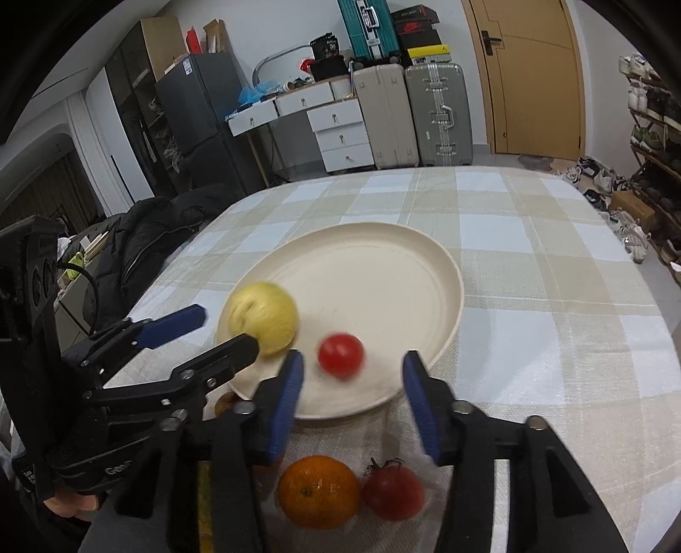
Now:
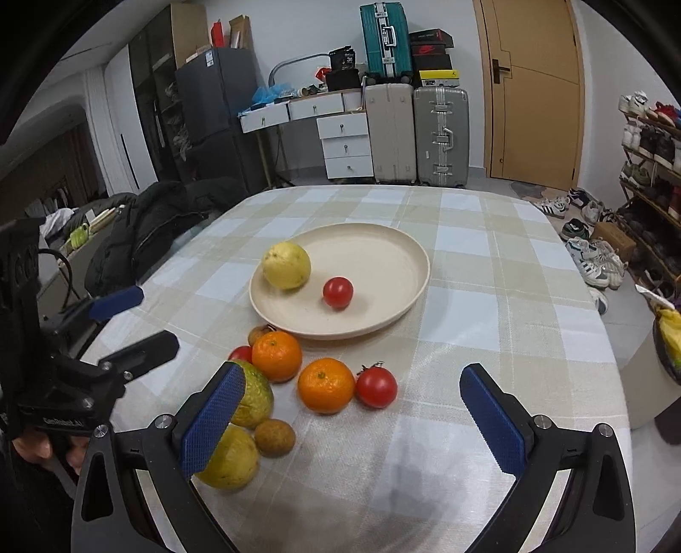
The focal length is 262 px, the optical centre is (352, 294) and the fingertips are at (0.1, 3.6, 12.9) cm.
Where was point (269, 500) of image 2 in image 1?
out of view
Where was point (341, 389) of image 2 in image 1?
[339, 504]
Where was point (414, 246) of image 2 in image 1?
[433, 249]
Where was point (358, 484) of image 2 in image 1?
out of view
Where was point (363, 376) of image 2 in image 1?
[372, 480]
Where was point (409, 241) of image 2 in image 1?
[426, 242]
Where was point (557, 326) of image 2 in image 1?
[627, 348]
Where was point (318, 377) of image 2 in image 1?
[302, 494]
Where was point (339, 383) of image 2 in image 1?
[336, 496]
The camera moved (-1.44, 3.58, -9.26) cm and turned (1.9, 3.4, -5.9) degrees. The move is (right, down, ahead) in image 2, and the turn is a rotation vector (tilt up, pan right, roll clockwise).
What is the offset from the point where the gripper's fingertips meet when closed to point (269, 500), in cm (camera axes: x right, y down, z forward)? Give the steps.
In image 1: out of view, so can't triangulate
Depth ≈ 14.1 cm
Right of the camera ≈ -6.2 cm
Down from the camera ≈ 15.2 cm
From the fingertips = (right, down, depth) − fingertips = (-6.2, 15.2, 14.1) − (0.1, 3.6, 12.9) = (-6.3, 11.6, 1.2) cm
Between the fingers? no
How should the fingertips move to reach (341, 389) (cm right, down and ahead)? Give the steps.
In image 1: (339, 504)
Lens distortion: too large to triangulate
Depth ≈ 18.2 cm
Right of the camera ≈ -0.8 cm
Down from the camera ≈ 6.9 cm
From the fingertips = (right, down, depth) − fingertips = (-0.8, 6.9, 18.2) − (0.1, 3.6, 12.9) = (-0.9, 3.3, 5.3) cm
Between the fingers? no
